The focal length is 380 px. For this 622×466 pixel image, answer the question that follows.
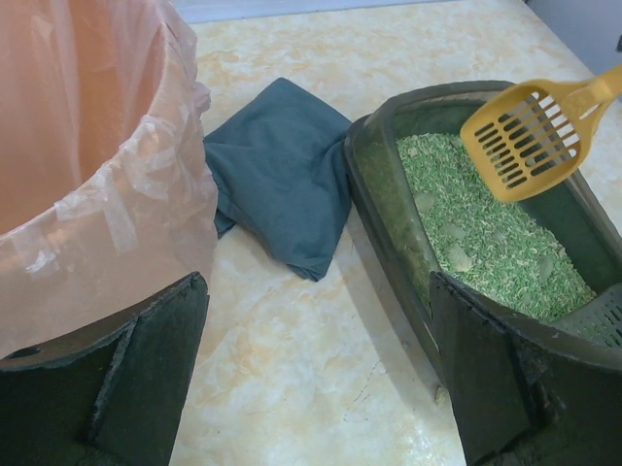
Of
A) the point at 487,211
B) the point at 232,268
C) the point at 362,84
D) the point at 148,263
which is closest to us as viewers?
the point at 148,263

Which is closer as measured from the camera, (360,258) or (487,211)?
(360,258)

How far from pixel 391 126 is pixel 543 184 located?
15.6cm

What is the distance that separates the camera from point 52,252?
14.0 cm

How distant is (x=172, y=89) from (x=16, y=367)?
0.15 meters

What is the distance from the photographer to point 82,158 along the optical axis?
0.952 ft

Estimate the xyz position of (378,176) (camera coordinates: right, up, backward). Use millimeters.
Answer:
(63, 57, -380)

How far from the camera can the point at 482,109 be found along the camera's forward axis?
1.272 ft

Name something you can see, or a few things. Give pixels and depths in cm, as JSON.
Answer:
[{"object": "yellow scoop", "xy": [520, 146], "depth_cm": 38.5}]

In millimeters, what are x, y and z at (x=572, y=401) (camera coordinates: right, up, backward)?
(44, -28, -64)

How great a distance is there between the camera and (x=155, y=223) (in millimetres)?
172

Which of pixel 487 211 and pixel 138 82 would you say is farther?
pixel 487 211

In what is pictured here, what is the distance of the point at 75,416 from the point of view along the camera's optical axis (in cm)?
7.0

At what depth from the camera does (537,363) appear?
0.07m

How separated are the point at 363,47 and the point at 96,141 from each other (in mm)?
467

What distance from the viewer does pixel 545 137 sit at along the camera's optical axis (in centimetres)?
35.8

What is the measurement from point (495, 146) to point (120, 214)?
36.9cm

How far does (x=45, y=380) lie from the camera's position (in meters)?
0.06
